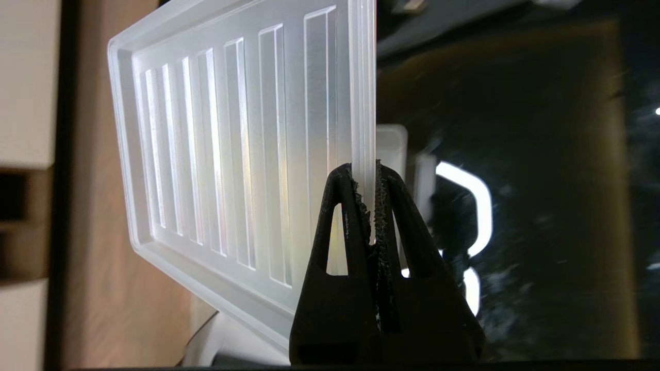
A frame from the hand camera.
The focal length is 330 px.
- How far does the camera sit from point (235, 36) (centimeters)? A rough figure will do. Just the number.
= 19
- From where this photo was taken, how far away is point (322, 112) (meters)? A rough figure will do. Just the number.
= 0.16
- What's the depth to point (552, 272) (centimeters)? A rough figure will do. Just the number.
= 35
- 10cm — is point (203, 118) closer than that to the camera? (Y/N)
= N
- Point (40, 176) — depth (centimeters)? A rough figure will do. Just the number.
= 103
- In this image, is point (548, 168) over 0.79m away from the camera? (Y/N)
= N
